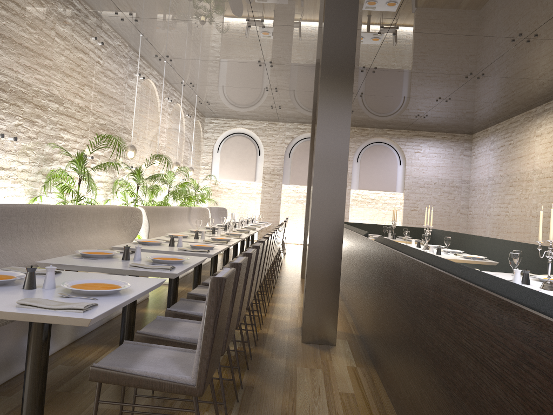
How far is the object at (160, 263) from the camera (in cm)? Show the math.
Edges: (150, 263), (172, 265)
Real span ≈ 15.7 cm
Span in pixels = √((172 − 150)² + (265 − 263)²) = 22 px
Focal length ≈ 480 px
Depth = focal length × real span ÷ span in pixels = 480 × 15.7 ÷ 22 = 342.5 cm
